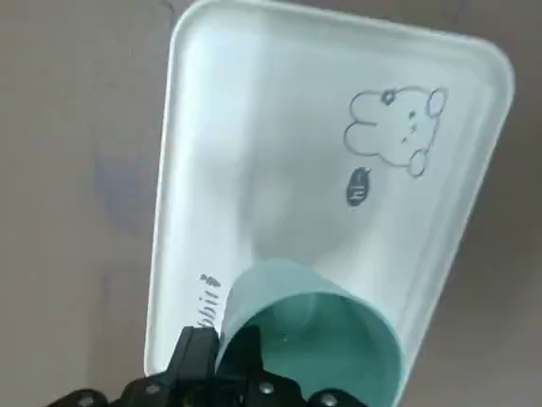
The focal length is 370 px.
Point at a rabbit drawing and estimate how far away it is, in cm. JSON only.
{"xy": [397, 129], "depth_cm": 25.1}
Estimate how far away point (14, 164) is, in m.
0.26
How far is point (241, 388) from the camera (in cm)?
11.1
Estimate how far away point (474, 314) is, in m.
0.30
